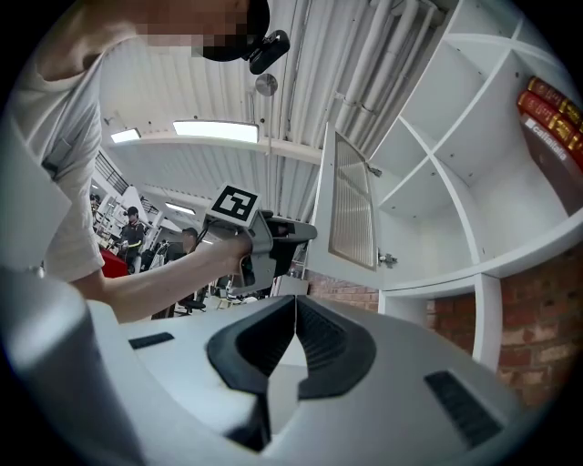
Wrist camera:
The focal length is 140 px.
- Which is further off, the spot at (314, 160) or the spot at (276, 202)?
= spot at (276, 202)
- What distance is the spot at (274, 238) from the camera at (metres)? Leave out the unit.
= 0.21
- How far away from the viewer does the spot at (174, 159) sit (metres)? Leave out the unit.
= 2.19
- Can you see whether the spot at (298, 194) or the spot at (292, 244) is farther from the camera?
= spot at (298, 194)
- what depth is the spot at (243, 135) at
[metres] Leave out the unit.
= 1.27
